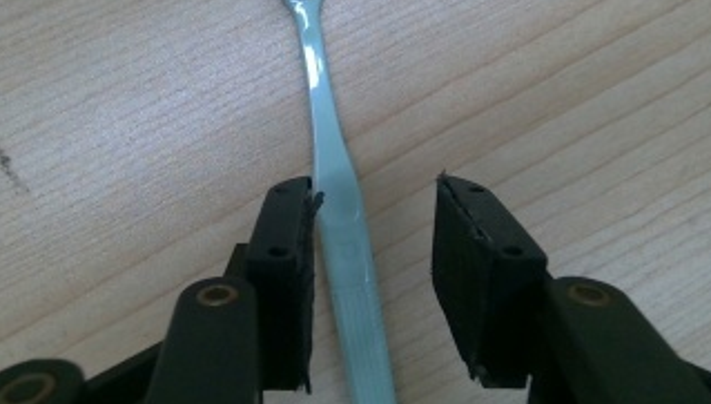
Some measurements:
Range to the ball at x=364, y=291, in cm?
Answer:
I can't see the ball here.
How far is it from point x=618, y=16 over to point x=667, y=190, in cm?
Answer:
The distance from point x=618, y=16 to point x=667, y=190 is 5.1 centimeters.
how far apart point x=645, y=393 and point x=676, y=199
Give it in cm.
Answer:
Between point x=645, y=393 and point x=676, y=199, the distance is 10.7 centimeters.
